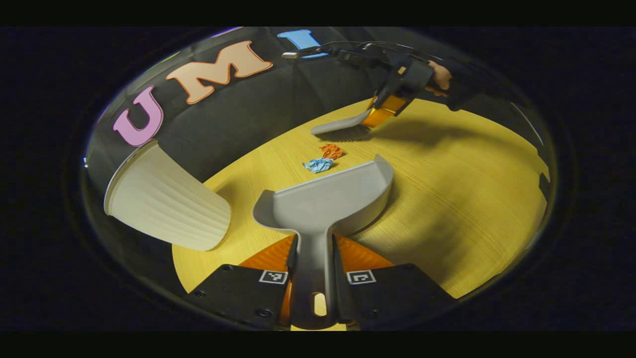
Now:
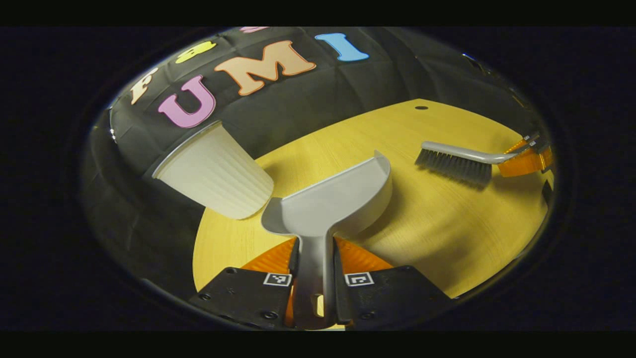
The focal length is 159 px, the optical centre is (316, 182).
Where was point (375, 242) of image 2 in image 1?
hidden
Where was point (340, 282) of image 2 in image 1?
on the gripper
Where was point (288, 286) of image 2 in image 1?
on the gripper
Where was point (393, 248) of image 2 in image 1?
hidden
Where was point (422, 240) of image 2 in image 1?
hidden
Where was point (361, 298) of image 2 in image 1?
on the gripper
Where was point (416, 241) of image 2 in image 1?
hidden
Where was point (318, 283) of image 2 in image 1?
on the gripper
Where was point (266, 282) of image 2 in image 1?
on the gripper
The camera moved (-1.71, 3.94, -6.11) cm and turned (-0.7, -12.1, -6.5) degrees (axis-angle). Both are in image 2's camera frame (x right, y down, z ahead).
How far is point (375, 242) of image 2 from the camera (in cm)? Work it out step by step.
Match in image 1: hidden, so can't triangulate
Estimated depth ≈ 19.1 cm
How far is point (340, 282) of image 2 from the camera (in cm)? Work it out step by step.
Match in image 1: it moves with the camera, so can't triangulate
Estimated depth ≈ 7.0 cm
